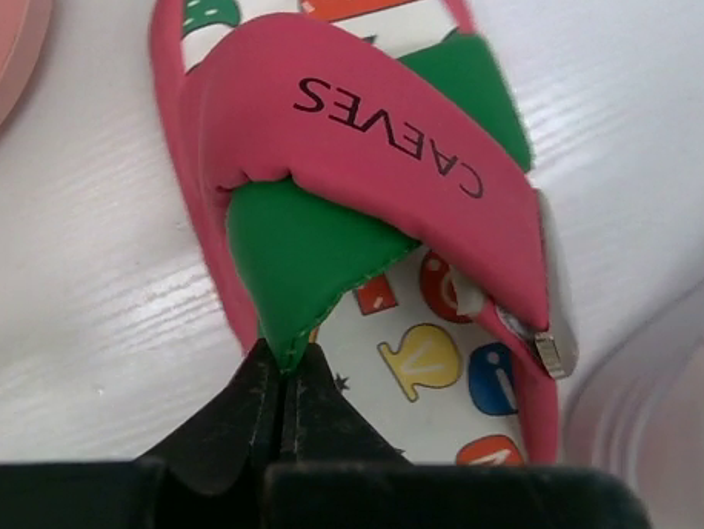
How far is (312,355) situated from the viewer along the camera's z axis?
12.6 centimetres

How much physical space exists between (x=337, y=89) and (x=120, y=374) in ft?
0.466

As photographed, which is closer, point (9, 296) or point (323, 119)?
point (323, 119)

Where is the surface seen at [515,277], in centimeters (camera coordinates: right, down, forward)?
(3.4, 0.3, 13.0)

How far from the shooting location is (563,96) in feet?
0.713

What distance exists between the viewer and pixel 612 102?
218mm

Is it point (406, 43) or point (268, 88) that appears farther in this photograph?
point (406, 43)

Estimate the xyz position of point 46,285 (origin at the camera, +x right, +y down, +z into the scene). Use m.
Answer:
(-0.111, 0.007, 0.211)

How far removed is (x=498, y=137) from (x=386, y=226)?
0.053m

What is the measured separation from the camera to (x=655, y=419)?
188mm

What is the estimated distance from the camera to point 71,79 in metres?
0.210

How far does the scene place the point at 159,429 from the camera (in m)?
0.214

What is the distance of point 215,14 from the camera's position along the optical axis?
0.172 m

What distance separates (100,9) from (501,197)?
0.161 m

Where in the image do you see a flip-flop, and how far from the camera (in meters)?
[386, 169], 0.120 meters

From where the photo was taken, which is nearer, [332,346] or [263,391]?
[263,391]

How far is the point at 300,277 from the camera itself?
0.379 feet

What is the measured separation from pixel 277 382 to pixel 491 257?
51mm
